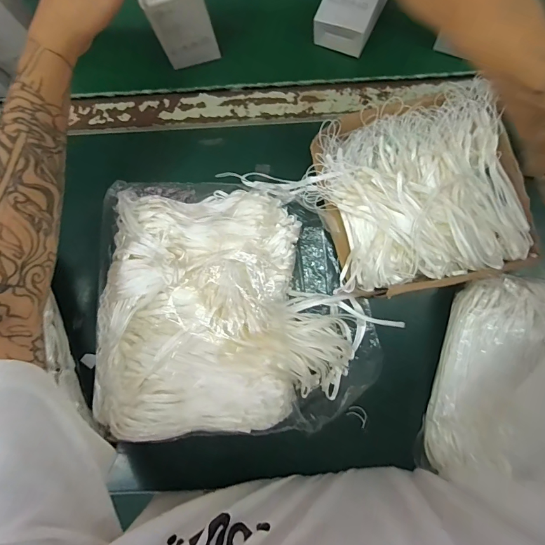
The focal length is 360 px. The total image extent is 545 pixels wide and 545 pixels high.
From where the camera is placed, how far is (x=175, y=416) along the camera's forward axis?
0.358m

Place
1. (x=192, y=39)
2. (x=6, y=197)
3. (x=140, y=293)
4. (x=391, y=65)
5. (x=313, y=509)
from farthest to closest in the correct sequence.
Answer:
(x=391, y=65)
(x=192, y=39)
(x=140, y=293)
(x=313, y=509)
(x=6, y=197)

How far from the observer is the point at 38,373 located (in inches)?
10.38

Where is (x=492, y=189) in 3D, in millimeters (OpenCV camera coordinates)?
(228, -87, 362)

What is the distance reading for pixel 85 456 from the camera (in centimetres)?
30.1

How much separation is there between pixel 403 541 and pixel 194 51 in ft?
1.655

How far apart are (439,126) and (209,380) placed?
35.4 centimetres

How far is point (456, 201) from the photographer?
0.356 metres

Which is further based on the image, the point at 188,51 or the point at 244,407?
the point at 188,51

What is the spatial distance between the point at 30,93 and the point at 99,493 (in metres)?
0.322

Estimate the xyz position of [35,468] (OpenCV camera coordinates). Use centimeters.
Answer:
(-14.9, 12.1, 24.6)

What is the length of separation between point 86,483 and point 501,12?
0.445m

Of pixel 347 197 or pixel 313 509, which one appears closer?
pixel 313 509

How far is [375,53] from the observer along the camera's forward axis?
0.455m

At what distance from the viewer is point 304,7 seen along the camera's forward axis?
1.489 feet

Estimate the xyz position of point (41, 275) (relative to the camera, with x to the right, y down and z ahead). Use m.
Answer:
(-0.194, 0.001, 0.311)

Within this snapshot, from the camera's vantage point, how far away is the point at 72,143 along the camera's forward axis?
0.635 meters

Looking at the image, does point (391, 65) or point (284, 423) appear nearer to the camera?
point (284, 423)

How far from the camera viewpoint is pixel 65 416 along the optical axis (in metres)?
0.286

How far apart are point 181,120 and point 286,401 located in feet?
1.123

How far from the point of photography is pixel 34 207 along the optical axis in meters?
0.294

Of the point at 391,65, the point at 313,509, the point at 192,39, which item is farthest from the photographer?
the point at 391,65

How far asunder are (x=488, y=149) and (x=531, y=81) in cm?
15.2
